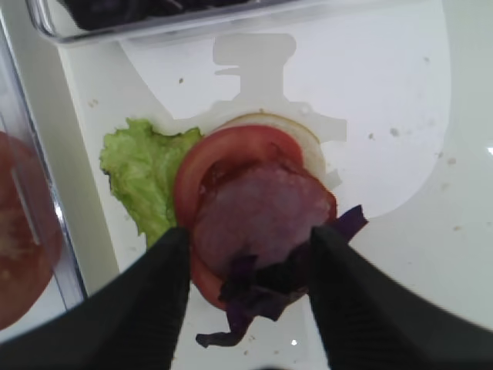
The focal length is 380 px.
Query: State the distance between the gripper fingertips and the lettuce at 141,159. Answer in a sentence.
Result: Distance from the claw tips to the lettuce at 141,159 is estimated at 0.092 m.
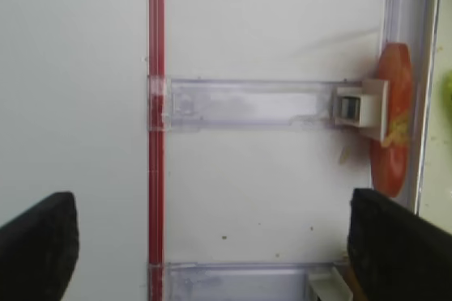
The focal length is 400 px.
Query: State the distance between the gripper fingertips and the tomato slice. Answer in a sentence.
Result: Distance from the claw tips to the tomato slice is estimated at 0.157 m.
